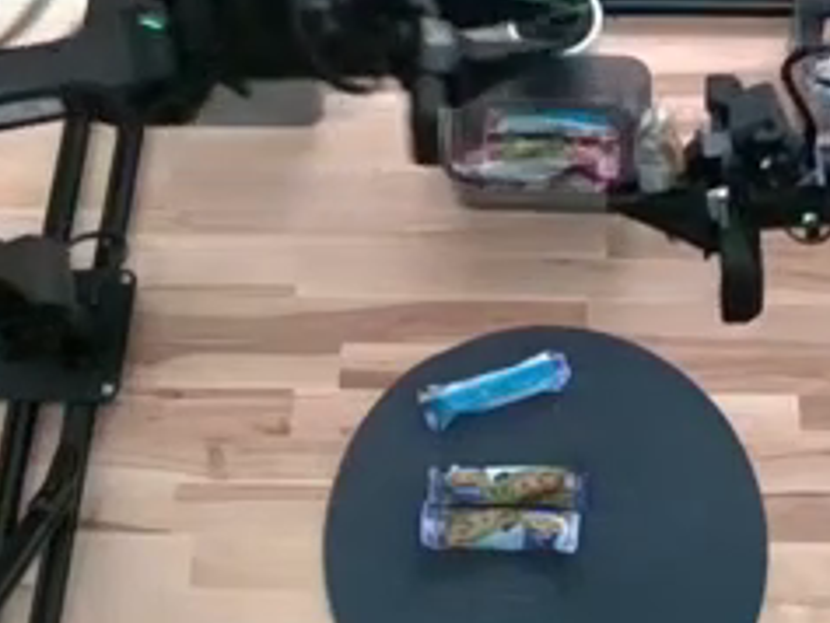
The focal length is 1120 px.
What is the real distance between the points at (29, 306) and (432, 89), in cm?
44.2
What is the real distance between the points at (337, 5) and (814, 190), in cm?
33.3
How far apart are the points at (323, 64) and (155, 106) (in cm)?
10.4
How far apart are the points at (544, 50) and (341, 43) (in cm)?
12.8
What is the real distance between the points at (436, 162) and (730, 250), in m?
0.193
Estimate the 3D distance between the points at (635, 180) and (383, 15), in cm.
22.1
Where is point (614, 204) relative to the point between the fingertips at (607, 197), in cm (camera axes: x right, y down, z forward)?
0.4, 0.5, -0.9
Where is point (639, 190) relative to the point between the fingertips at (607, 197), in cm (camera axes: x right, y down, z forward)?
2.2, -0.5, 0.1
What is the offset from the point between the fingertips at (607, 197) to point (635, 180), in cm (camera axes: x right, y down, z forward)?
1.9, -1.2, -0.3
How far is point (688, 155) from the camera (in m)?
0.779
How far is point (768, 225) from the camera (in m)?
0.763
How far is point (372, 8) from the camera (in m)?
0.666
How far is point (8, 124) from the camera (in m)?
0.682
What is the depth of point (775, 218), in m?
0.756
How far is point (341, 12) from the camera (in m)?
0.693
